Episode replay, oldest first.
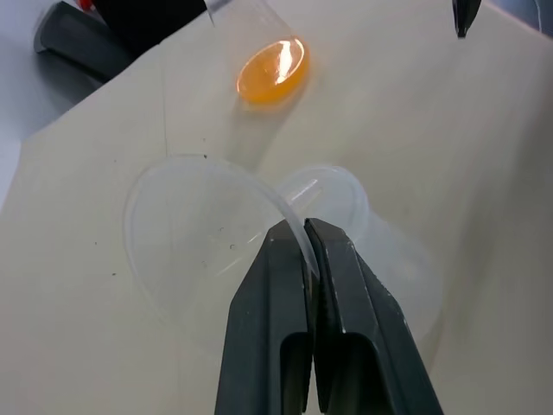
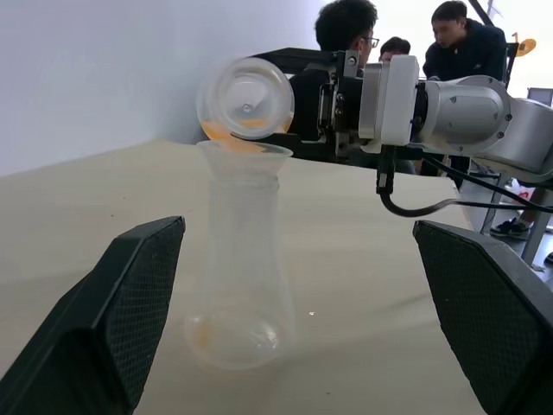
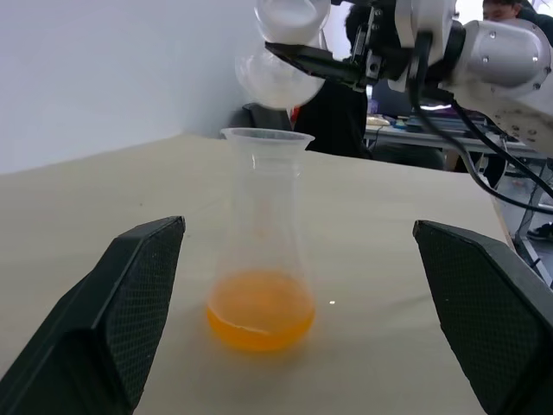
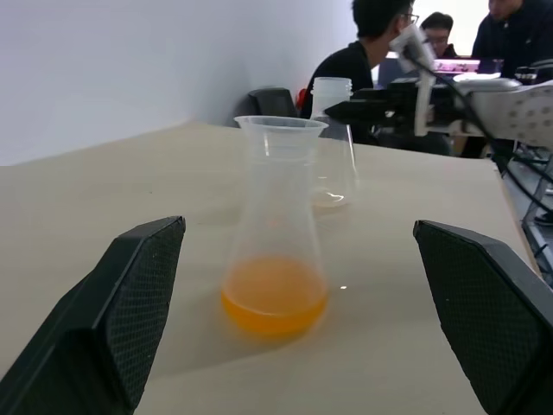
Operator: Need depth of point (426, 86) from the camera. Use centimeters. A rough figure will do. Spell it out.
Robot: thirty-three centimetres
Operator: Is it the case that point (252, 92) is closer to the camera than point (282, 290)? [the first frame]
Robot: nope
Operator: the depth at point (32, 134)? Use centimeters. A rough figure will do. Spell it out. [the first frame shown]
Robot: eighty-seven centimetres
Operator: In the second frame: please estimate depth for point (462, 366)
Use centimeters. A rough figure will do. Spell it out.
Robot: eight centimetres
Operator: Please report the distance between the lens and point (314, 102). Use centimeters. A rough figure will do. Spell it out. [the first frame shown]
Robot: thirty-nine centimetres
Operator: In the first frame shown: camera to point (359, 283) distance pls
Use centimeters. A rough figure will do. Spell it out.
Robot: seven centimetres
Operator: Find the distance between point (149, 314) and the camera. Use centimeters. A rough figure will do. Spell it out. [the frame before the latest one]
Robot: seven centimetres
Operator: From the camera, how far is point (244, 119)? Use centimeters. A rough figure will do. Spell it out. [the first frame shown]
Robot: forty-four centimetres
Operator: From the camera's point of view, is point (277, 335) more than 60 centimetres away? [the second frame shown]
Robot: nope
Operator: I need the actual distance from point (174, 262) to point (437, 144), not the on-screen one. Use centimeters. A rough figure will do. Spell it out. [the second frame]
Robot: twenty-four centimetres
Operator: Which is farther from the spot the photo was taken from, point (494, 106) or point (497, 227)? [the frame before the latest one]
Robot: point (497, 227)
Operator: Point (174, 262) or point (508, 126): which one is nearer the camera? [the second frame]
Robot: point (174, 262)
